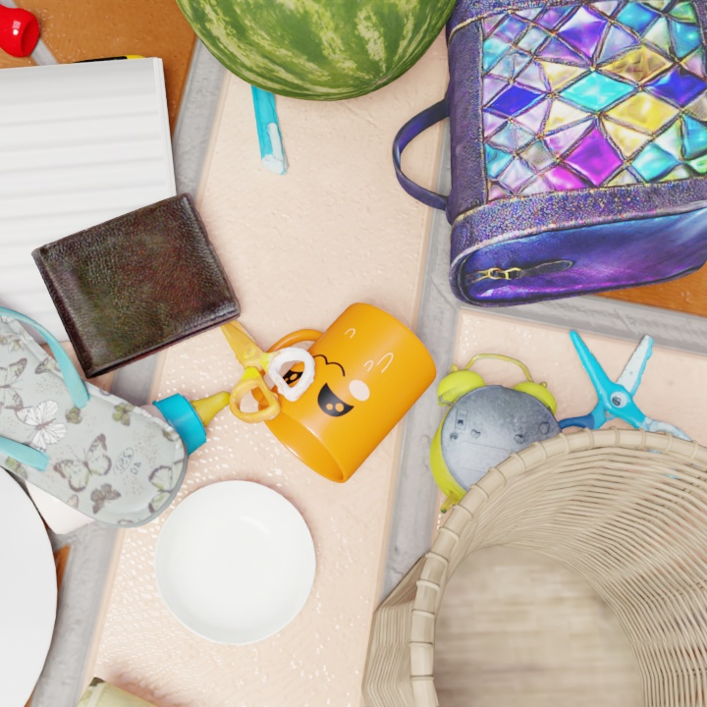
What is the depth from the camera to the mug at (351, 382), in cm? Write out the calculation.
Opposite edges: (393, 316), (282, 444)
Physical size across the line of sight: about 11.6 cm
Size in pixels = sqrt((393 - 282)^2 + (444 - 316)^2) = 169 px
Focal length: about 900 px
Depth = focal length * physical size / size in pixels = 900 * 11.6 / 169 = 61.8 cm
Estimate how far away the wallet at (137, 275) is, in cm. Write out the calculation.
Opposite edges: (57, 315), (213, 248)
Physical size across the line of sight: about 12.0 cm
Size in pixels = sqrt((213 - 57)^2 + (315 - 248)^2) = 170 px
Depth = focal length * physical size / size in pixels = 900 * 12.0 / 170 = 63.5 cm
